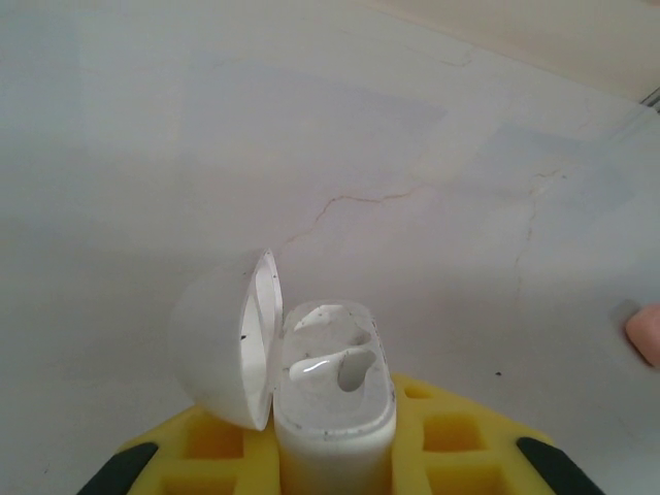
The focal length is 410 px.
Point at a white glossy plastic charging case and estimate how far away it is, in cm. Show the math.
Position in the image: (317, 365)
Edges: (201, 279), (387, 457)
Size in pixels = sqrt((387 - 201)^2 + (457 - 279)^2) = 257 px
True size: about 4.3 cm
Depth = focal length * true size / size in pixels = 410 * 4.3 / 257 = 6.9 cm
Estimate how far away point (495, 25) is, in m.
0.556
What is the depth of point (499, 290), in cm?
29.4
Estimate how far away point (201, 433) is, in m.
0.068
